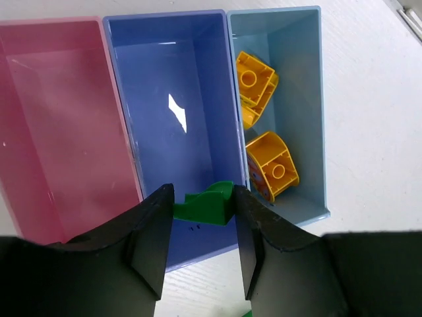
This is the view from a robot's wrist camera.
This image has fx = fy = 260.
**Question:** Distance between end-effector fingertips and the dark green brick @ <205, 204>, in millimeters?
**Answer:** Approximately 14 millimeters.

